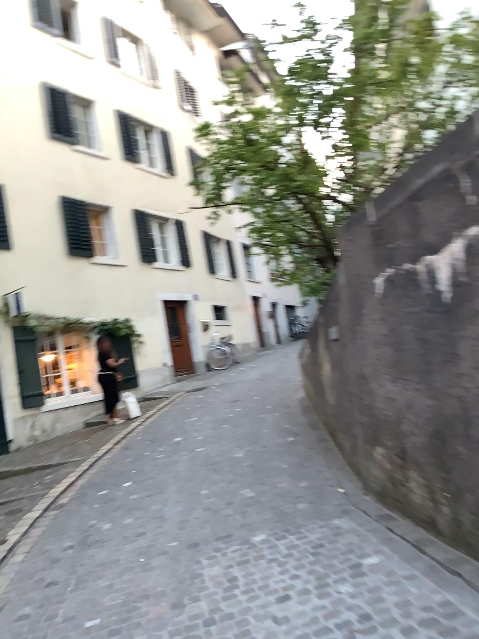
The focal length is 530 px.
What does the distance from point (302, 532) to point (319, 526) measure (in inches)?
5.2

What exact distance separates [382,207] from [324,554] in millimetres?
2334

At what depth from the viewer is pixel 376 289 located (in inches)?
152

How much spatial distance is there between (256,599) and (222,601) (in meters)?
0.20

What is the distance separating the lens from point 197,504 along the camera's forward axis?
475 centimetres

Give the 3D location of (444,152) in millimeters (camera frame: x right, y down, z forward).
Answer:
(1136, -885, 2934)

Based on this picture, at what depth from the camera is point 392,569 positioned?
293cm

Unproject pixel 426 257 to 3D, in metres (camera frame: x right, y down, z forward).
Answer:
(1.12, -0.33, 3.15)

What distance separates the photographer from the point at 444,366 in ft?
9.91

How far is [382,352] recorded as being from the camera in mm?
3820

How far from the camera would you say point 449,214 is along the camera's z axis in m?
2.89

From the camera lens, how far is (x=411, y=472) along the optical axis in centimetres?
342

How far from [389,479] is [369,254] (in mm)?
1615

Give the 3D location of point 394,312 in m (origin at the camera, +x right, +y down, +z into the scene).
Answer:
(1.06, 0.00, 3.60)

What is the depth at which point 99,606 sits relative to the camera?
3.15 meters

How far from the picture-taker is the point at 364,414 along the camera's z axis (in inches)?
166
